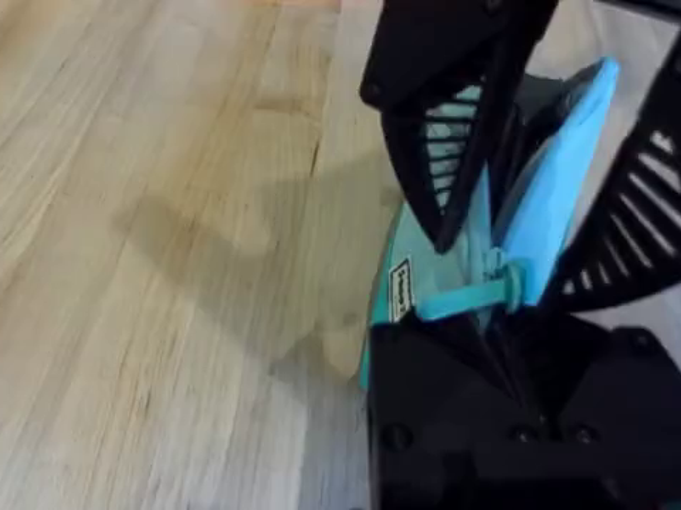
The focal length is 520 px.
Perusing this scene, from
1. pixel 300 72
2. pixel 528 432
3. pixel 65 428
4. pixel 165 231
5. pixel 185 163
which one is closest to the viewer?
pixel 528 432

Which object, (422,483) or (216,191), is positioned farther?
(216,191)

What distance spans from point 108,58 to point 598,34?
38.8cm

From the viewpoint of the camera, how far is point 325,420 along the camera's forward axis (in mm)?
252

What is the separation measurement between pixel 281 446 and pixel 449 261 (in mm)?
118

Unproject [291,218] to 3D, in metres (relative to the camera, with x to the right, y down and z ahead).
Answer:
(-0.029, -0.021, 0.307)

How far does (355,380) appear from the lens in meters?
0.263

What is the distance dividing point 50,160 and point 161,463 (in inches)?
7.41

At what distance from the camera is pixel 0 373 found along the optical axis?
0.247 m

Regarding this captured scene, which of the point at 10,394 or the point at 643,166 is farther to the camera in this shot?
the point at 10,394

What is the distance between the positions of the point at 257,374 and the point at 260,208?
0.328 ft

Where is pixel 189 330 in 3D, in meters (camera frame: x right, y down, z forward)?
(-0.077, 0.039, 0.267)

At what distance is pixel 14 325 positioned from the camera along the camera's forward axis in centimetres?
25.9

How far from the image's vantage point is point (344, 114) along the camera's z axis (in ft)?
1.162

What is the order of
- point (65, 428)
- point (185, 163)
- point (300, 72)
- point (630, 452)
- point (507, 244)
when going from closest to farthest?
point (630, 452)
point (507, 244)
point (65, 428)
point (185, 163)
point (300, 72)

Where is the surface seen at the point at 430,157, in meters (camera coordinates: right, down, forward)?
(0.030, -0.033, 0.173)

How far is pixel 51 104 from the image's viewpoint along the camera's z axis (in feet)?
1.082

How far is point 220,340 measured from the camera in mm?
266

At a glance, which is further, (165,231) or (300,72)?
(300,72)

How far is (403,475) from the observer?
0.374 feet

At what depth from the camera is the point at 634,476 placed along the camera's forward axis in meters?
0.099

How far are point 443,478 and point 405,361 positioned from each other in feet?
0.121

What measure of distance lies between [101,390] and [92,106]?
18.3 cm
